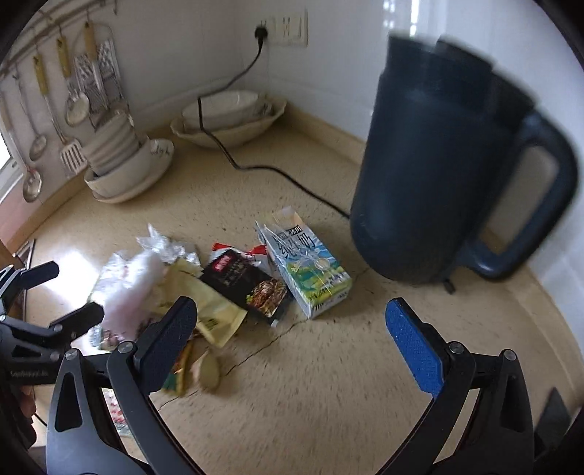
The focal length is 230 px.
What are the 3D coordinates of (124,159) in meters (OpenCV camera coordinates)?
(-0.290, -0.141, 0.299)

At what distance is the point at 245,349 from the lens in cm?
20.0

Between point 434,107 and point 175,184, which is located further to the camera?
point 175,184

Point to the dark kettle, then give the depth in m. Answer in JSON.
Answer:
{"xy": [438, 164], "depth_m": 0.121}

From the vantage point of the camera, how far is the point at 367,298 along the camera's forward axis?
0.750 feet

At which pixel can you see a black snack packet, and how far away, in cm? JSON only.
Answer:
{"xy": [252, 285], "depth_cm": 22.6}

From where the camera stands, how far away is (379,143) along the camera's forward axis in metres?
0.161

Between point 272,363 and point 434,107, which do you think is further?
point 272,363

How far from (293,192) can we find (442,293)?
0.254 metres

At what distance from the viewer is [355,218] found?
0.753 ft

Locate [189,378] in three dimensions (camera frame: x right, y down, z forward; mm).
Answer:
(-100, 139, 177)

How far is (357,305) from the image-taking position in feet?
0.738

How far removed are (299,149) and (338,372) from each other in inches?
14.84

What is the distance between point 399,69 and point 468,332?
277mm

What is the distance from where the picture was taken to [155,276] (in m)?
0.199

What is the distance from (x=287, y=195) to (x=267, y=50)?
0.359 m

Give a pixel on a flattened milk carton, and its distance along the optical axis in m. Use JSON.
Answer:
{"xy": [304, 270], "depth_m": 0.209}

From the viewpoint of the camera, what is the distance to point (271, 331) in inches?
8.29

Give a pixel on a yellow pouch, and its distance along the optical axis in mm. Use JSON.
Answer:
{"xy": [210, 311], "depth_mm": 200}

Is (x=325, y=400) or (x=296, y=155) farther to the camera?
(x=296, y=155)

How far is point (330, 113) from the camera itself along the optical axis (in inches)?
14.66
